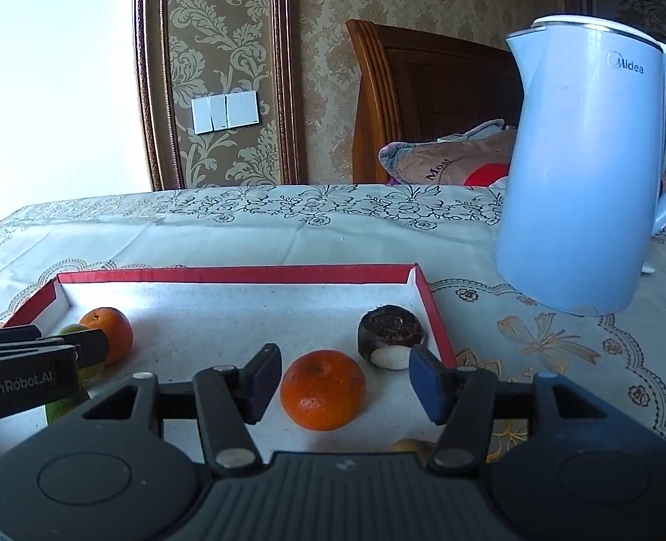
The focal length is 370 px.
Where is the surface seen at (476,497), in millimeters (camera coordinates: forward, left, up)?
(46, -21, -35)

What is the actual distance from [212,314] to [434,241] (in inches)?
8.96

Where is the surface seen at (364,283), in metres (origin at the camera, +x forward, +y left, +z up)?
(0.267, -0.023, -0.009)

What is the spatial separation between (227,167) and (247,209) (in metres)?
0.52

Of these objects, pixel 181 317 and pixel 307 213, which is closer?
pixel 181 317

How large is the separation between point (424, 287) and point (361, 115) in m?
0.98

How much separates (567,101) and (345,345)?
0.24m

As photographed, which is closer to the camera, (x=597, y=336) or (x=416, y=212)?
(x=597, y=336)

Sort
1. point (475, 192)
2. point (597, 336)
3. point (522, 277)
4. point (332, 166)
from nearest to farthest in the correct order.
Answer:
point (597, 336), point (522, 277), point (475, 192), point (332, 166)

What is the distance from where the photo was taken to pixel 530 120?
0.25 metres

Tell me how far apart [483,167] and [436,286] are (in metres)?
0.75

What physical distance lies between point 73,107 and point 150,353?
799mm

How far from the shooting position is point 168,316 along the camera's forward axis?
27.2 cm

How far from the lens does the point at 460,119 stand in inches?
50.46

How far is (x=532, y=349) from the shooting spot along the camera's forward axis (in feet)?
0.73

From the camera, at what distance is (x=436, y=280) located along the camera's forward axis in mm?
307

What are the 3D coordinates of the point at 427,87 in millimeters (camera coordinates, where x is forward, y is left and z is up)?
(1141, -322, 627)

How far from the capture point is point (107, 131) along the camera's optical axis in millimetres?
734

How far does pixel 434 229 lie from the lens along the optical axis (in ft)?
1.30

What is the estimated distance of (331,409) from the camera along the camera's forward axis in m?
0.17

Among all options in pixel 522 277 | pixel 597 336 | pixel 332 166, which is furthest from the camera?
pixel 332 166

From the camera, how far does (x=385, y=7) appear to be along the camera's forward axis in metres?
1.04

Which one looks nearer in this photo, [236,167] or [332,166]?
[236,167]
